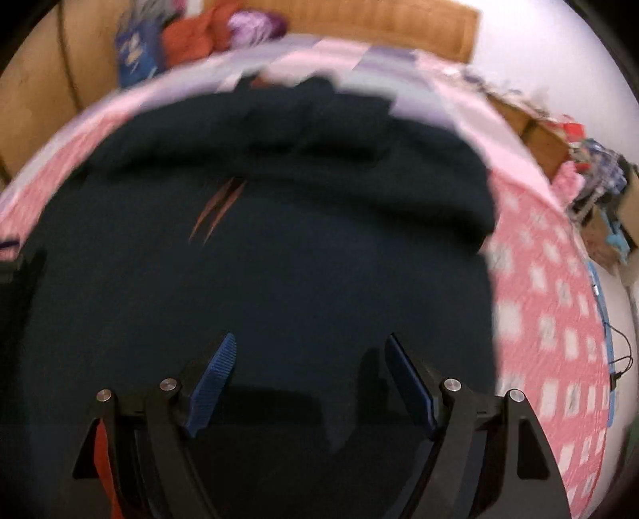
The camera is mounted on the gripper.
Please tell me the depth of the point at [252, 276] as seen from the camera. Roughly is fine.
16 centimetres
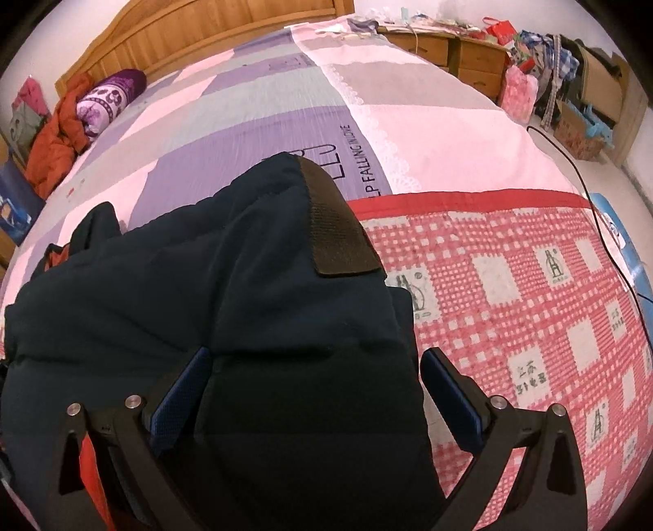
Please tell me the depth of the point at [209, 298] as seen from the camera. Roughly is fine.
14 centimetres
